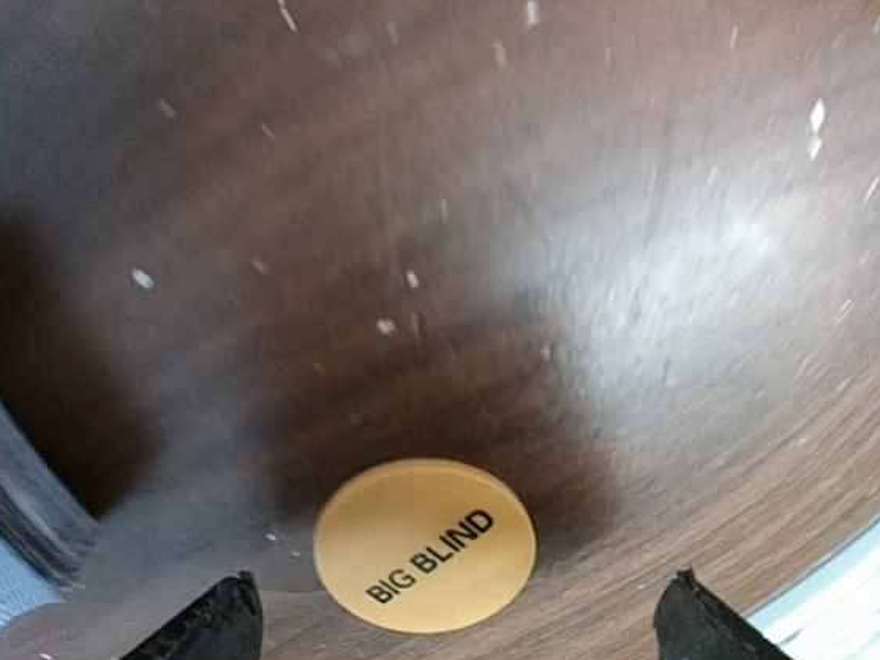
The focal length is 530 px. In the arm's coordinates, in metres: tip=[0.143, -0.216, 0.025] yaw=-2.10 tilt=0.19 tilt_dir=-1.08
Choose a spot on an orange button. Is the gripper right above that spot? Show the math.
Orange button: pixel (424, 542)
Where the gripper would land: (452, 562)
Gap right in the picture ≈ -0.006 m
Gap up in the picture ≈ 0.006 m
Picture right, in the arm's axes = (cos(yaw), sin(yaw)) = (cos(-2.10), sin(-2.10)) = (-0.505, -0.863)
Picture up, in the arm's axes = (-sin(yaw), cos(yaw)) = (0.863, -0.505)
Move = gap right · picture right + gap up · picture up = -0.006 · (-0.505, -0.863) + 0.006 · (0.863, -0.505) = (0.008, 0.002) m
Target = tip + move = (0.143, -0.216) + (0.008, 0.002) = (0.151, -0.214) m
Length of the move = √(0.008² + 0.002²) = 0.008 m
Lined up (within 0.02 m)? 0.008 < 0.02, so yes
